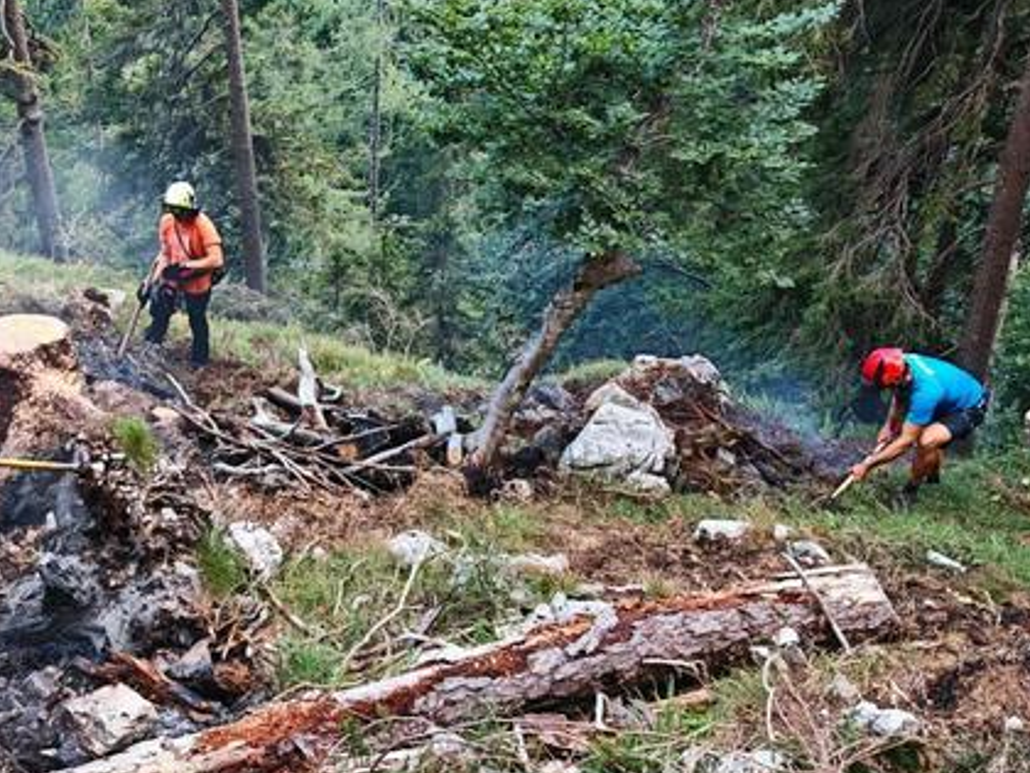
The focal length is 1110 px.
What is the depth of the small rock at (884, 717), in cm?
467.6
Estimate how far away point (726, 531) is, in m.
7.191
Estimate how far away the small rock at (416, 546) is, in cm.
672.3
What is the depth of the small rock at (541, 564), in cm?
657.8
